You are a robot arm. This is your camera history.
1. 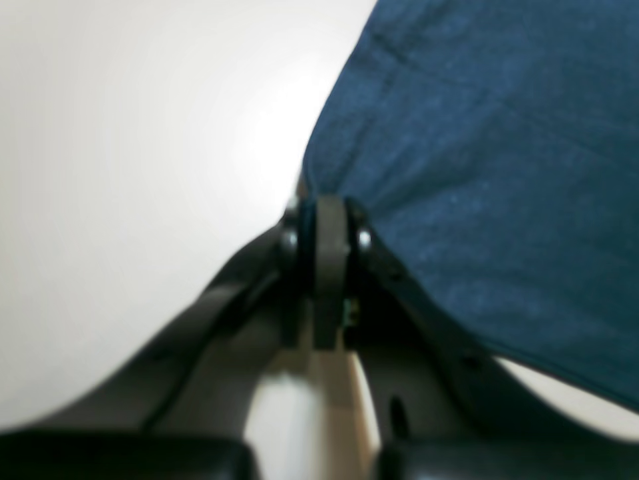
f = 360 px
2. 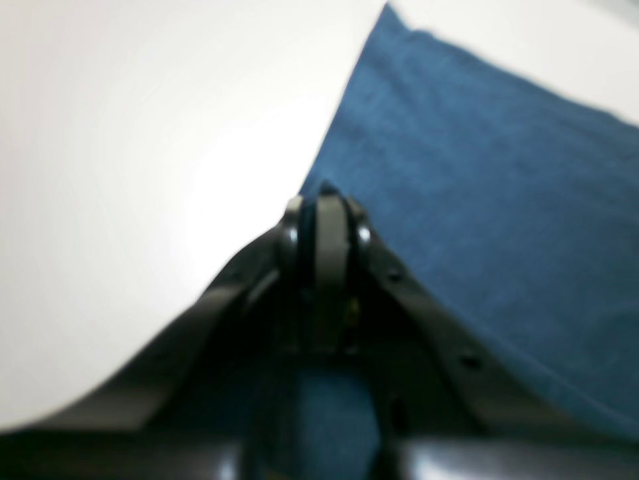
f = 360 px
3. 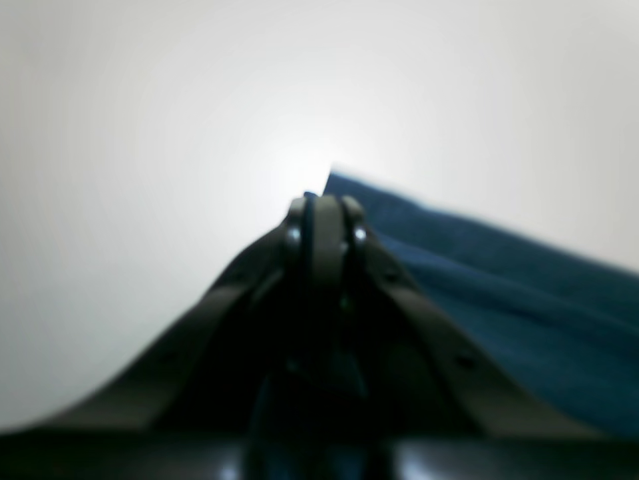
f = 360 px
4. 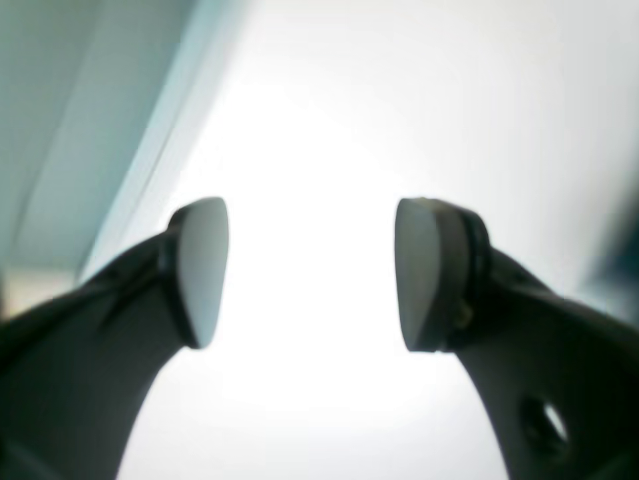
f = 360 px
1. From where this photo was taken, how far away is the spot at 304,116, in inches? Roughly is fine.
Around 15 in
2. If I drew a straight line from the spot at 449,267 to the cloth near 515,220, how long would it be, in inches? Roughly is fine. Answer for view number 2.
Around 3 in
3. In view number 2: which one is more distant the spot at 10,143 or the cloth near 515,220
The cloth near 515,220
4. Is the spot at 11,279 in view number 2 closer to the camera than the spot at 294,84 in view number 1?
No
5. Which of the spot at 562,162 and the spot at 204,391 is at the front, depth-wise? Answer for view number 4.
The spot at 562,162
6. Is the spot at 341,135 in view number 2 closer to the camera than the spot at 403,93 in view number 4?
Yes
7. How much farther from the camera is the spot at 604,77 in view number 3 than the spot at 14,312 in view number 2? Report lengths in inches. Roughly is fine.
3 in
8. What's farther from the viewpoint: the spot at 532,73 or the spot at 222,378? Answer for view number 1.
The spot at 532,73
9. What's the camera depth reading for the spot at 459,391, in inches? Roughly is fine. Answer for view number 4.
Around 10 in
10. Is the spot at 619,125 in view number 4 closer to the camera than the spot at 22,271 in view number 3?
No
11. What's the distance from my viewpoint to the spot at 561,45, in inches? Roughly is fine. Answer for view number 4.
Around 9 in
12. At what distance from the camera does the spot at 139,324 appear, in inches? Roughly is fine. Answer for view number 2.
Around 7 in
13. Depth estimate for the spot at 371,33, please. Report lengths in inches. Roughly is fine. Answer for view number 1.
Around 6 in
